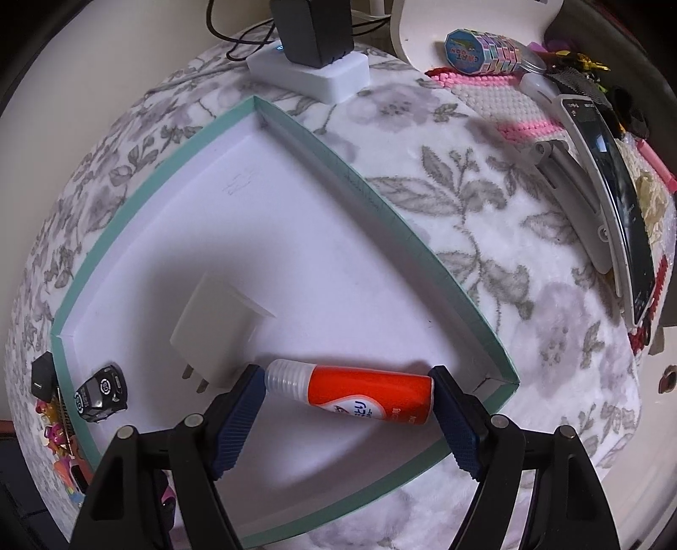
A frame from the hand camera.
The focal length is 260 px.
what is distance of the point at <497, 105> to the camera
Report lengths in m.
It's roughly 0.157 meters from the lens.
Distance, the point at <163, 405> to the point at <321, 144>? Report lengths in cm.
The distance is about 18.1 centimeters.
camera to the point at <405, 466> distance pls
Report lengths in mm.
The depth is 96 millimeters.
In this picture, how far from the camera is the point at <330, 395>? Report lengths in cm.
It's 10.0 centimeters away.
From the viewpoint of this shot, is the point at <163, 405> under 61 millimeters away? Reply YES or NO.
NO
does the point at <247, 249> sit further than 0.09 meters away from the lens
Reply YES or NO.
YES
